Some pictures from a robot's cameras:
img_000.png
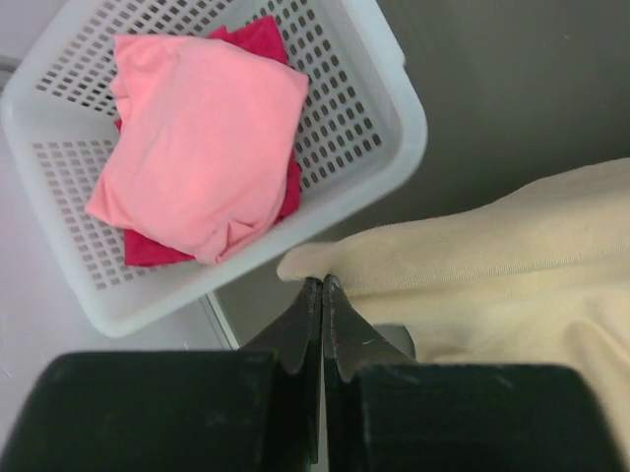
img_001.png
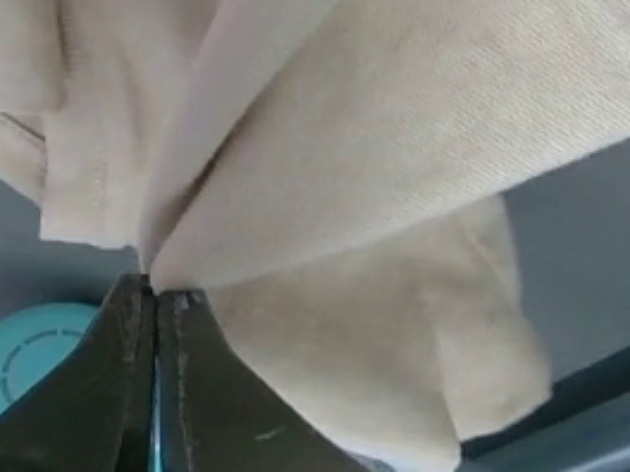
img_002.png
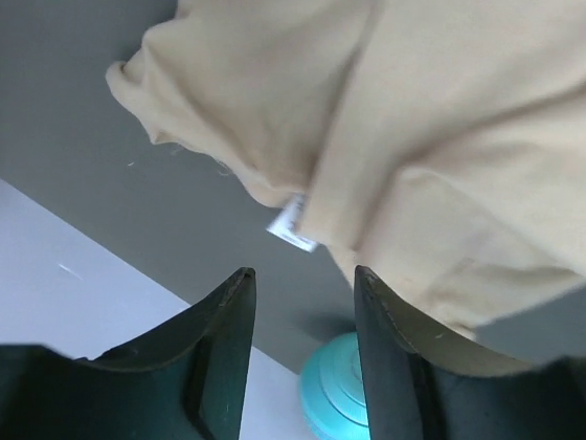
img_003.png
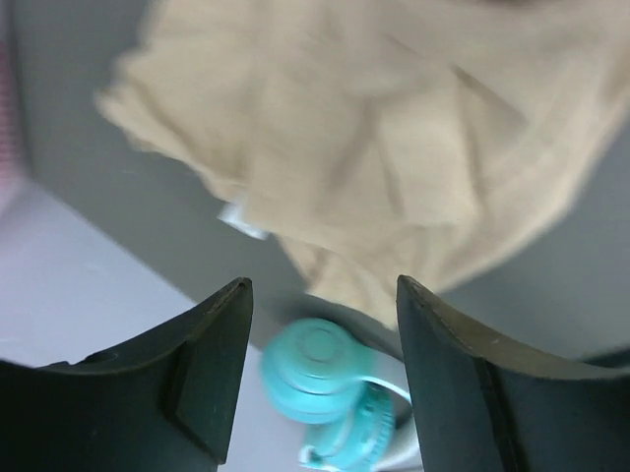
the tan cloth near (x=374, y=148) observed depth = 8.4 in.
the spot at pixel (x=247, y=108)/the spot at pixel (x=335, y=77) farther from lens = The spot at pixel (x=247, y=108).
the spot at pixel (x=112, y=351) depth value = 3.2 in.
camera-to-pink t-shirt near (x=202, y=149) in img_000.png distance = 13.4 in.
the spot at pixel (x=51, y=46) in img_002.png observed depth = 9.1 in.
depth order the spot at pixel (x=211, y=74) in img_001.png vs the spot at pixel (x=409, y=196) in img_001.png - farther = The spot at pixel (x=409, y=196) in img_001.png.
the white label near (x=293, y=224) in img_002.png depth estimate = 9.2 in.
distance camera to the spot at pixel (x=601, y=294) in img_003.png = 8.9 in.
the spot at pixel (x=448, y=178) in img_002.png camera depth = 7.5 in.
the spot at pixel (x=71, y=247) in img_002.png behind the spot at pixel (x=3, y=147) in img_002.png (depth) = 2.9 in.
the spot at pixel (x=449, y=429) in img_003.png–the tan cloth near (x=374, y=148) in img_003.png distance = 6.2 in.
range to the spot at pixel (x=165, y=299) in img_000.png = 12.6 in.
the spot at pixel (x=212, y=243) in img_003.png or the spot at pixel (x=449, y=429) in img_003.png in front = The spot at pixel (x=449, y=429) in img_003.png.
